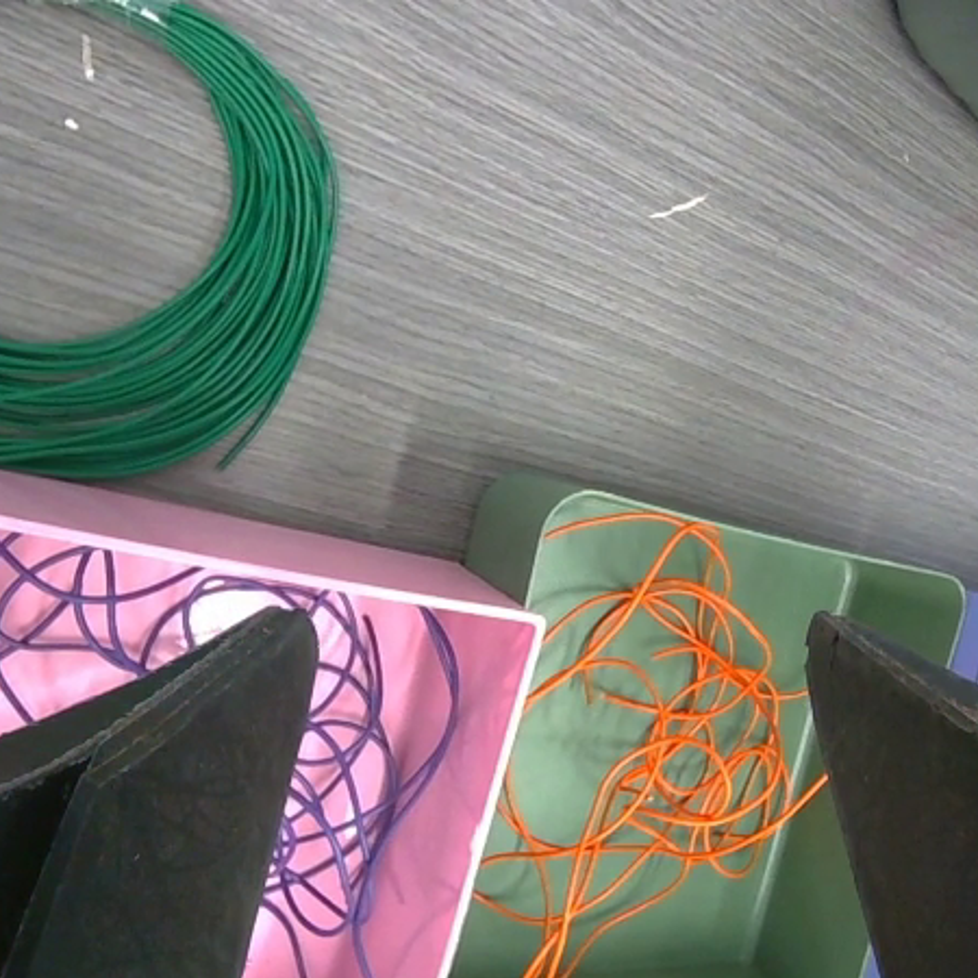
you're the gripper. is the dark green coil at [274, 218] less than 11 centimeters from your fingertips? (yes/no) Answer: no
